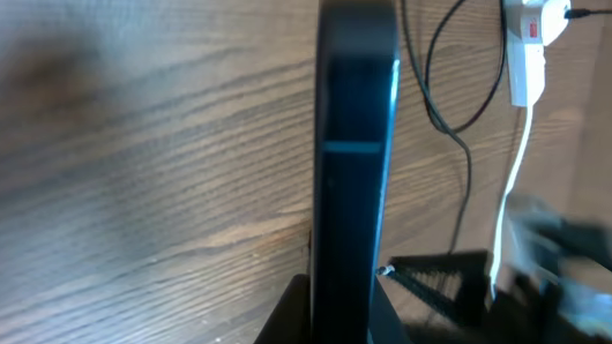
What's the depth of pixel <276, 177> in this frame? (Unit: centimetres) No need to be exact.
28 cm
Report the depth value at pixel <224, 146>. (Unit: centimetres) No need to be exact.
25 cm
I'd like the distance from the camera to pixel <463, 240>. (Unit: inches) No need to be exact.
21 in
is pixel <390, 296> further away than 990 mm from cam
no
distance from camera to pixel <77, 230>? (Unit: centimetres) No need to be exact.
20 cm
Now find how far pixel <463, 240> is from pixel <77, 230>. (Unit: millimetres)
476 mm
